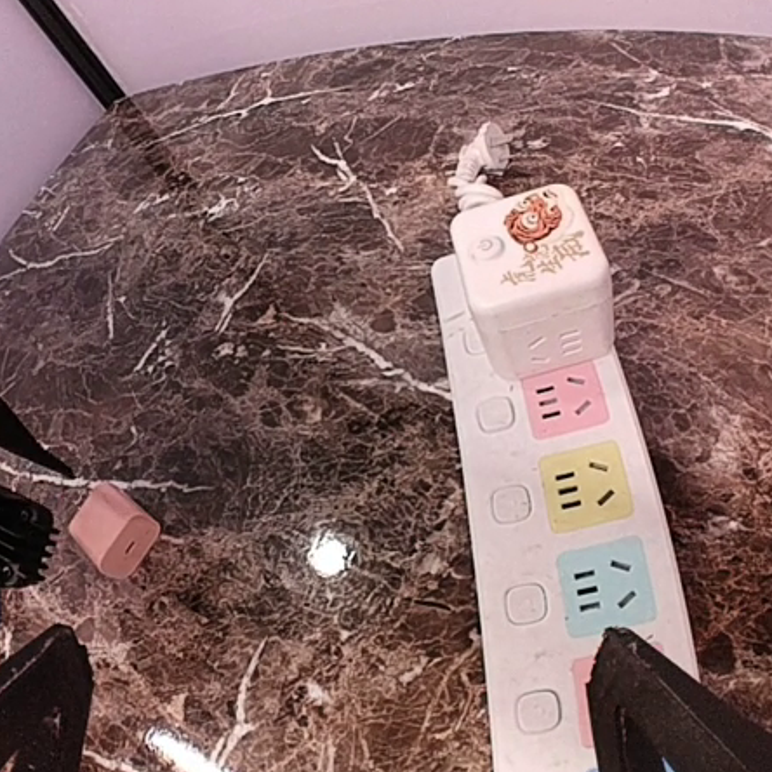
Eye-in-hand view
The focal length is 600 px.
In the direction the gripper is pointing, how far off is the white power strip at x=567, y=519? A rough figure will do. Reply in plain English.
The gripper's remaining advance to be level with the white power strip at x=567, y=519 is 109 mm.
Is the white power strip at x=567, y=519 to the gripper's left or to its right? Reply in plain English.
In the photo, the white power strip at x=567, y=519 is found to the right of the gripper.
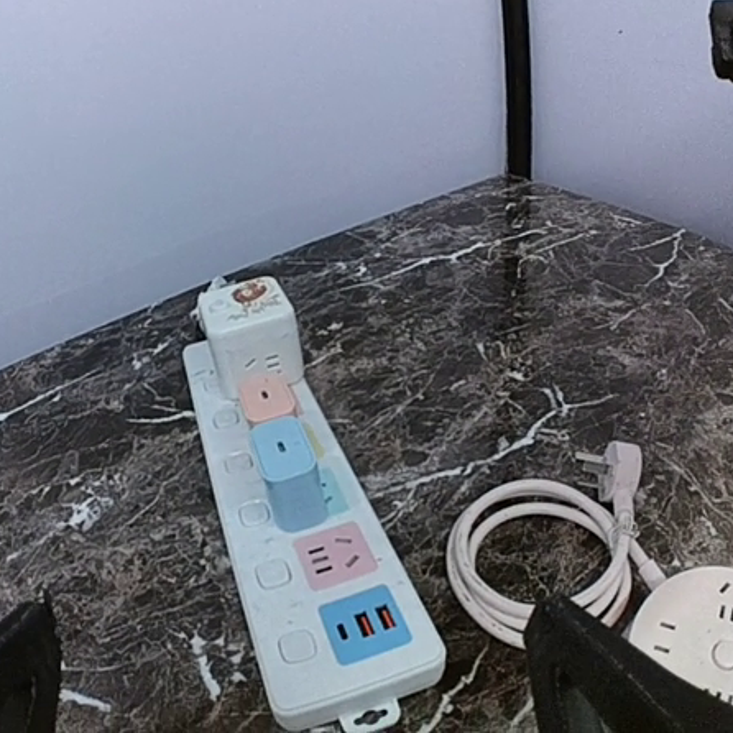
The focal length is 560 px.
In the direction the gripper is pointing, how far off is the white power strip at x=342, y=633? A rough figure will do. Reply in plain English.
The gripper's remaining advance to be level with the white power strip at x=342, y=633 is 91 mm.
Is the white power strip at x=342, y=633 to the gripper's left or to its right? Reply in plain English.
In the photo, the white power strip at x=342, y=633 is found to the right of the gripper.
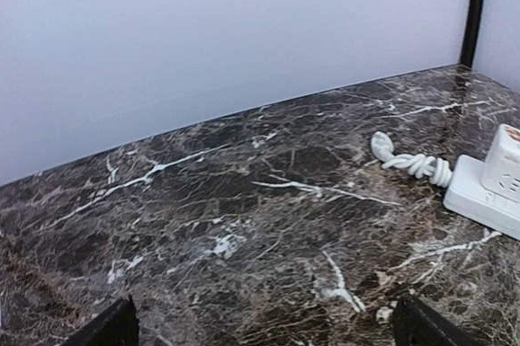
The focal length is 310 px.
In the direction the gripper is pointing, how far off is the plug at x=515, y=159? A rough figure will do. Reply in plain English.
The gripper's remaining advance to be level with the plug at x=515, y=159 is 152 mm.
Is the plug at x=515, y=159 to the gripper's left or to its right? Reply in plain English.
In the photo, the plug at x=515, y=159 is found to the right of the gripper.
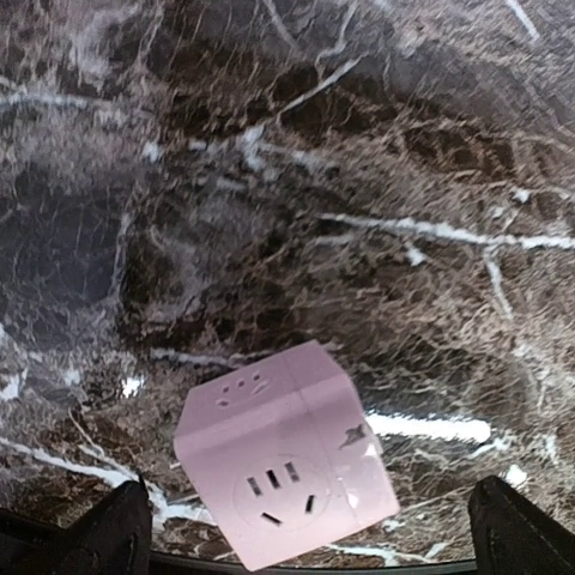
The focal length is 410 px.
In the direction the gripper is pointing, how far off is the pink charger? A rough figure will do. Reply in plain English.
The gripper's remaining advance to be level with the pink charger is 25 mm.
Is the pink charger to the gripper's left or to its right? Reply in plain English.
In the photo, the pink charger is found to the left of the gripper.
